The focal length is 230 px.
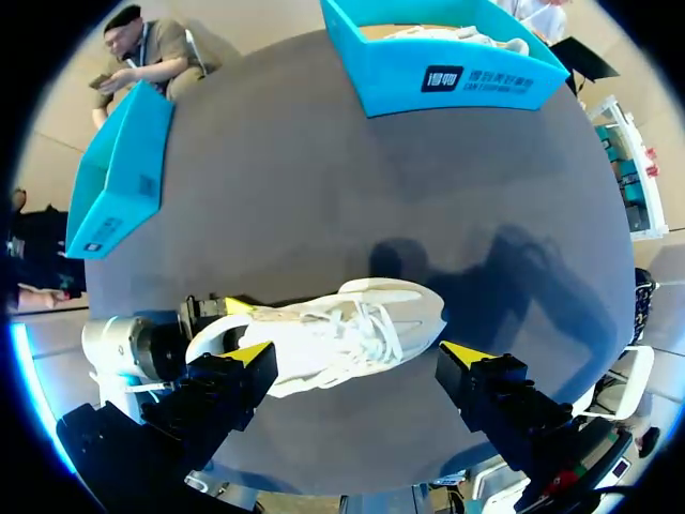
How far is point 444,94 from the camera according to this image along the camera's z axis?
24.3 cm

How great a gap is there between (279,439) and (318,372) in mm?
233

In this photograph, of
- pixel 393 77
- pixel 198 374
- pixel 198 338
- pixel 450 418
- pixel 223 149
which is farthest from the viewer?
pixel 223 149

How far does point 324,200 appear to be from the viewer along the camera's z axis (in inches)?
11.12

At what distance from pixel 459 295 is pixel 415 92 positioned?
0.926 feet

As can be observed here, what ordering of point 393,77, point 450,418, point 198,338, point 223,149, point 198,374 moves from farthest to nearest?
point 223,149 > point 450,418 > point 393,77 > point 198,338 > point 198,374

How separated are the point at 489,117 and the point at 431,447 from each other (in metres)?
0.560

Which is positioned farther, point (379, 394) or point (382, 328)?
point (379, 394)

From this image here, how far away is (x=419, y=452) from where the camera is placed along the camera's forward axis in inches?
10.43

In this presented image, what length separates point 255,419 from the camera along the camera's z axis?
0.279 m

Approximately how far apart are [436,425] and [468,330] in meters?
0.162

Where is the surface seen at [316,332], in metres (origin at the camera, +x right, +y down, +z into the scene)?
(-0.035, 0.058, 0.181)

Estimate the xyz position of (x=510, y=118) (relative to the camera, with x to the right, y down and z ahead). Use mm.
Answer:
(274, -261, 273)

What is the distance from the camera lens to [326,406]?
0.275 metres

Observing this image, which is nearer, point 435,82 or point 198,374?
point 198,374

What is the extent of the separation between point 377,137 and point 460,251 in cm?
19.3

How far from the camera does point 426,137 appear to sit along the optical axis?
0.914 ft

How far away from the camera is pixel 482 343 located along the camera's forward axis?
0.269 m

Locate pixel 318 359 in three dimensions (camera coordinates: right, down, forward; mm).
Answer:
(-35, 86, 187)

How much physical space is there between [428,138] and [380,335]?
0.891 ft

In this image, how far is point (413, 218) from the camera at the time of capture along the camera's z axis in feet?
0.909

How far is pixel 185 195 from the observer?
0.965ft

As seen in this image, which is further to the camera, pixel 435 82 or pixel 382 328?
pixel 435 82
